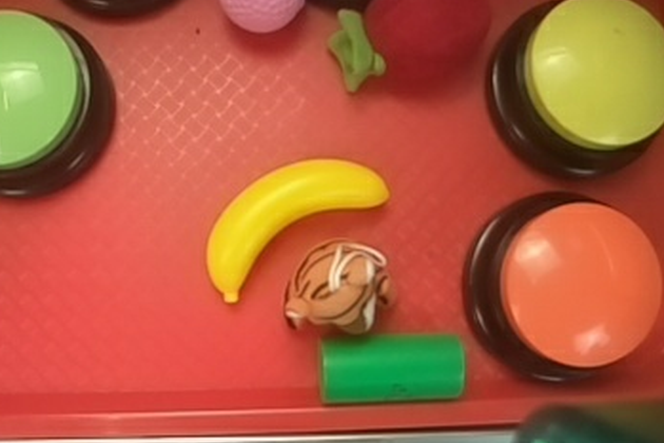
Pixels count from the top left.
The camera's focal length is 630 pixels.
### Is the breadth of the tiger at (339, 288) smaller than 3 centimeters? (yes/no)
No.

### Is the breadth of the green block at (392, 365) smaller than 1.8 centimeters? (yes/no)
No.

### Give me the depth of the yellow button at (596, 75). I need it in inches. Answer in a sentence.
Seen from the camera, the yellow button at (596, 75) lies at a depth of 10.3 inches.

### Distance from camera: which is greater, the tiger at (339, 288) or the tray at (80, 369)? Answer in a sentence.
Ranking the tiger at (339, 288) and the tray at (80, 369) by depth, the farther comes out as the tray.

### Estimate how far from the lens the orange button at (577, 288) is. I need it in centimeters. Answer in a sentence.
The estimated depth of the orange button at (577, 288) from the camera is 26.1 centimeters.

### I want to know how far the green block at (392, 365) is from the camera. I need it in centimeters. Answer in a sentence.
The camera sees the green block at (392, 365) at a depth of 26.8 centimeters.

